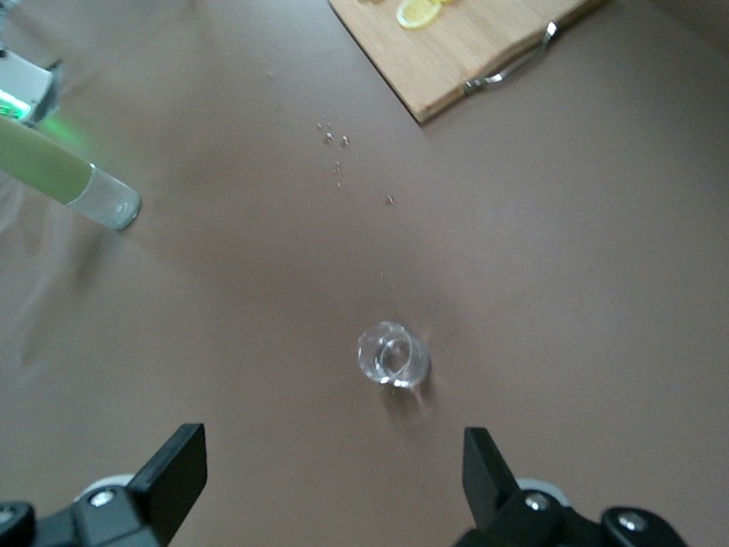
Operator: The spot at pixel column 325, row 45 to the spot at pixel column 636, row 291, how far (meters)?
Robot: About 0.534 m.
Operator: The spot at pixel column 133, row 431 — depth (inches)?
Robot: 20.4 in or so.
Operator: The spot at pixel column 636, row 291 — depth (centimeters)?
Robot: Maybe 35.0 cm.
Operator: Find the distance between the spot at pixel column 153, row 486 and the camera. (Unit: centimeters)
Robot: Roughly 11.3 cm from the viewpoint.
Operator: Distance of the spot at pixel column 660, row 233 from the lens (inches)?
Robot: Around 14.1 in.
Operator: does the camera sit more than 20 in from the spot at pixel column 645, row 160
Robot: no
